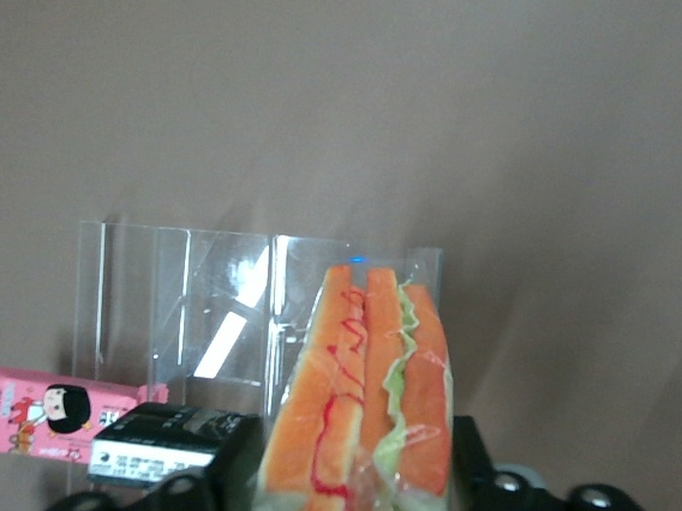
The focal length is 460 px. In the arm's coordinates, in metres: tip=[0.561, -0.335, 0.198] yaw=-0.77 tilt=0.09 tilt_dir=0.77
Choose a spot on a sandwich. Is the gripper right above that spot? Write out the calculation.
Sandwich: pixel (356, 467)
Spot straight below the gripper: (360, 431)
Error right in the picture ≈ 0.001 m
Error up in the picture ≈ 0.003 m
Picture right, in the arm's axes = (cos(yaw), sin(yaw)) = (cos(-0.77), sin(-0.77)) = (0.718, -0.696)
Picture up, in the arm's axes = (-sin(yaw), cos(yaw)) = (0.696, 0.718)
Move = error right × picture right + error up × picture up = 0.001 × (0.718, -0.696) + 0.003 × (0.696, 0.718) = (0.003, 0.001) m
New position = tip + move = (0.561, -0.335) + (0.003, 0.001) = (0.564, -0.334) m
Length of the move = √(0.003² + 0.001²) = 0.003 m
Lined up (within 0.02 m)? 0.003 < 0.02, so yes
